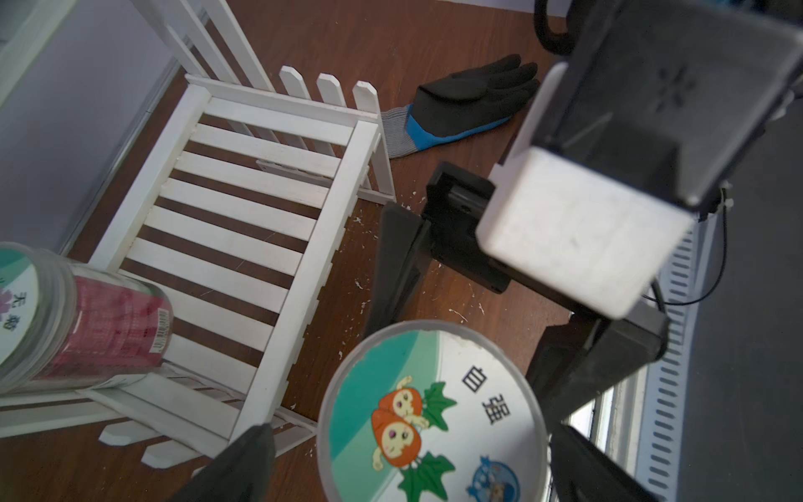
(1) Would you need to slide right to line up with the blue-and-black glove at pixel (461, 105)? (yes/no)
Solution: Yes.
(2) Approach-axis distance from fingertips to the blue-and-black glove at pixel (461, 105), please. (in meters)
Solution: 0.413
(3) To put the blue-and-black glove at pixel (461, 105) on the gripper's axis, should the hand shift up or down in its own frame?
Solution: up
